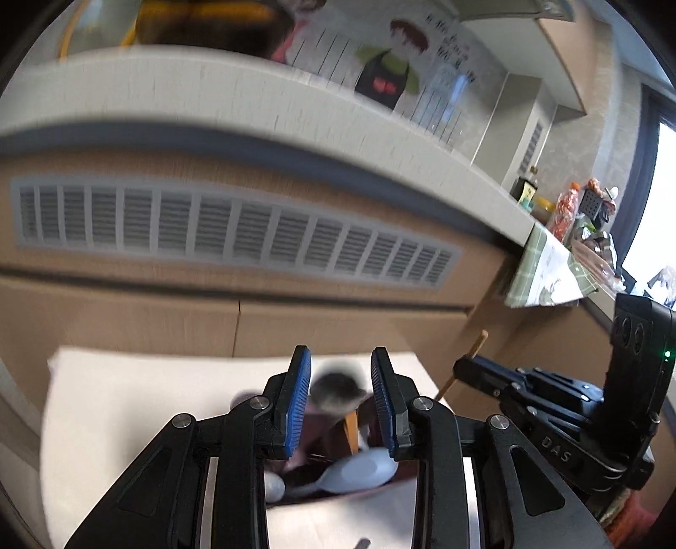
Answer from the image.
Input: Camera-to-point at <517, 142> range? Tell me briefly.
Output: Somewhere near 29.1 inches.
Input: How far does the camera sit from the point at <435, 470>? Tell me briefly.
Output: Around 1.9 inches.
Input: What's the z-distance of the point at <512, 380> from the camera? Tell me briefly.
Output: 5.0 inches or so.
Input: Range to the point at <154, 147>? Tell me briefly.
Output: Roughly 5.8 inches from the viewpoint.
Input: Find the depth of the point at <356, 197>. Answer in a sentence.
Output: I'd estimate 9.8 inches.
Input: Which of the point at <391, 318> and the point at <470, 208> is at the greater distance from the camera? Tell me briefly.
Output: The point at <391, 318>.
